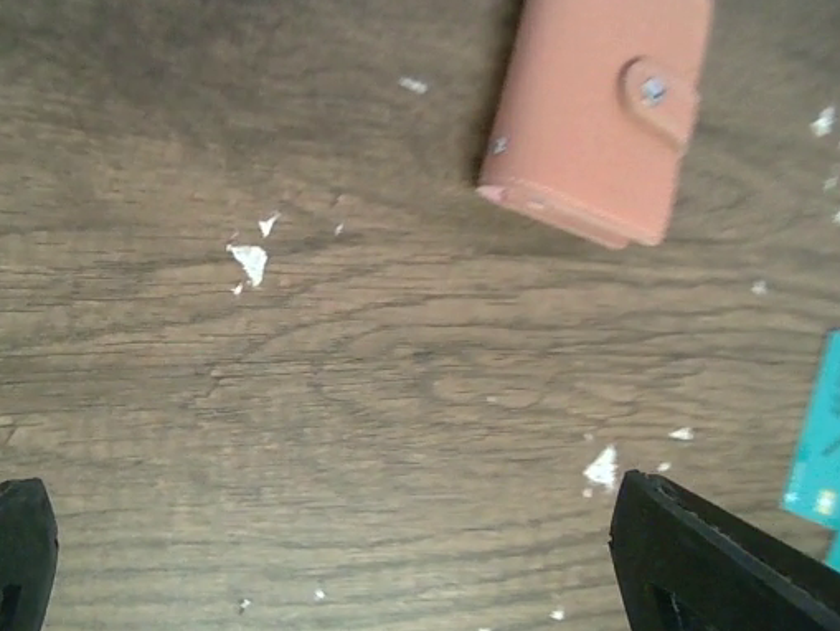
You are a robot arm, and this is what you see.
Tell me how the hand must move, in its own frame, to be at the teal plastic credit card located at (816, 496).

Right by 22.2 centimetres, then down by 14.1 centimetres, then forward by 15.2 centimetres.

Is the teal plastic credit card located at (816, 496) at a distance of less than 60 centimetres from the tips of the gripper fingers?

Yes.

